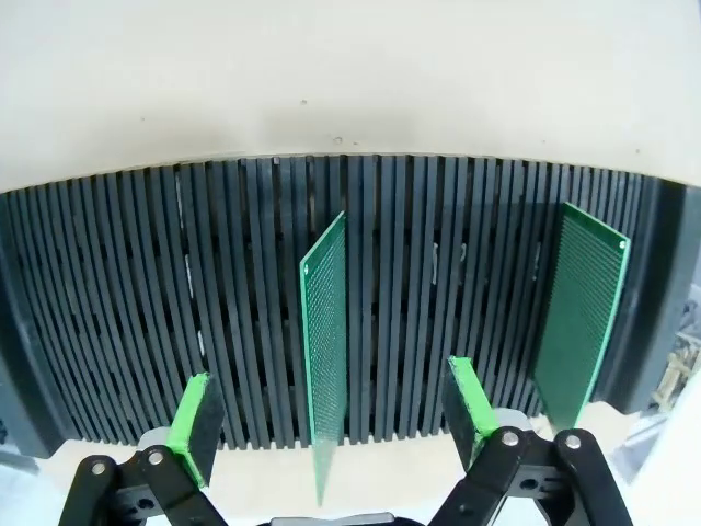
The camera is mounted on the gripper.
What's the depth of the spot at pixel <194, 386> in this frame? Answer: ~11.9 cm
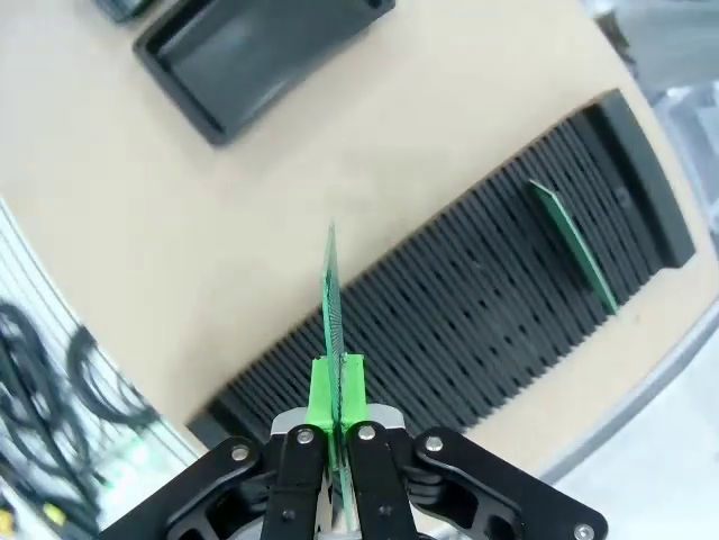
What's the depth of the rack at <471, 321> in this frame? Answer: ~33.5 cm
